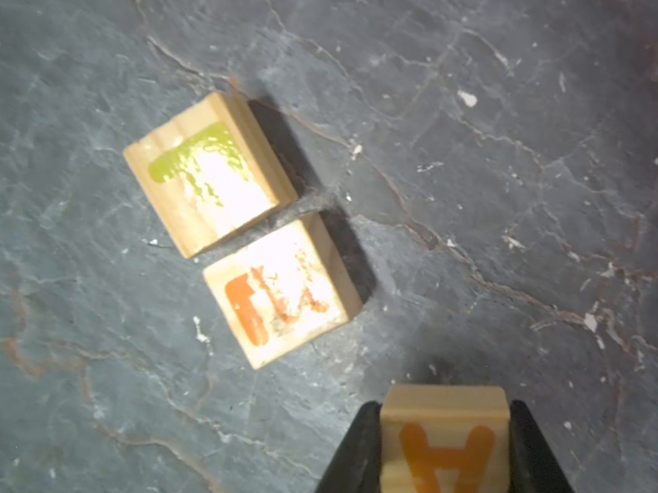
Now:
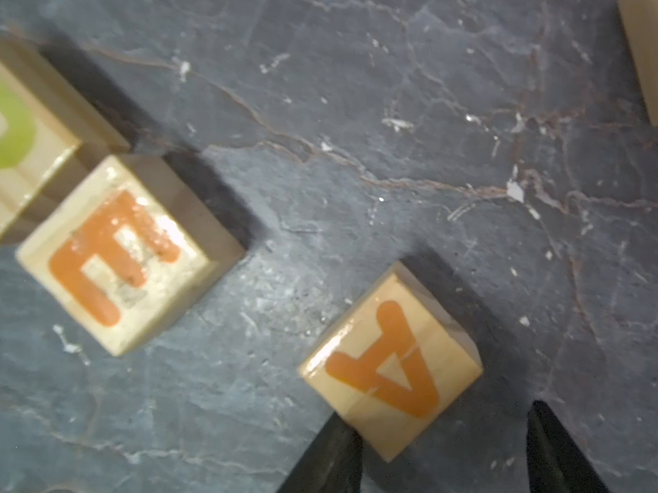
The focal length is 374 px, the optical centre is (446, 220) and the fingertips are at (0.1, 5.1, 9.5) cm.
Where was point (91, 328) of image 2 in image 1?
[242, 342]
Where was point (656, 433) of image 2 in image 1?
out of view
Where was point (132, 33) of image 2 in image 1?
[324, 111]
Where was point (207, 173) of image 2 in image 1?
[351, 235]
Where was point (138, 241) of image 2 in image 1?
[299, 290]
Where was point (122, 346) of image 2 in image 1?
[261, 364]
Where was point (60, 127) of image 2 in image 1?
[268, 190]
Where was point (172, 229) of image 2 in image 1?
[327, 289]
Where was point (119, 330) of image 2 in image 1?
[263, 351]
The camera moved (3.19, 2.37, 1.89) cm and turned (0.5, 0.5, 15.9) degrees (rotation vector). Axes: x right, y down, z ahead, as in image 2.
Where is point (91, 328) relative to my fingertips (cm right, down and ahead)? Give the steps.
In image 1: (242, 342)
Lens distortion: small
With the camera's turn undone = (242, 342) rotated by (-0.5, -0.5, -15.9) degrees = (279, 398)
Parallax in x = 279 − 91 = 188 px
Pixels from centre = 279 − 446 = -167 px
Depth = (focal length × move right − pixels from centre × move ahead) / parallax = (374 × 3.19 − (-167) × 1.89) / 188 = (1193.06 − (-315.63)) / 188 = 1508.69 / 188 = 8.0 cm
Right of the camera = (x − centre x) × depth / focal length = (91 − 446) × 8.0 / 374 = -7.6 cm
Down from the camera = (y − centre y) × depth / focal length = (328 − 220) × 8.0 / 374 = 2.3 cm
From the fingertips = (right, down, depth) − fingertips = (-7.6, 2.3, 8.0) − (0.1, 5.1, 9.5) = (-7.7, -2.8, -1.5) cm
Would closing now pinch that exact spot? no
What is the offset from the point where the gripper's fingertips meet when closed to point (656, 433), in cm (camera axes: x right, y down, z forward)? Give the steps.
In image 1: out of view, so can't triangulate
Depth ≈ 10.3 cm
Right of the camera ≈ 5.8 cm
Down from the camera ≈ 5.5 cm
From the fingertips = (right, down, depth) − fingertips = (5.8, 5.5, 10.3) − (0.1, 5.1, 9.5) = (5.7, 0.4, 0.8) cm
Would closing now pinch that exact spot? no
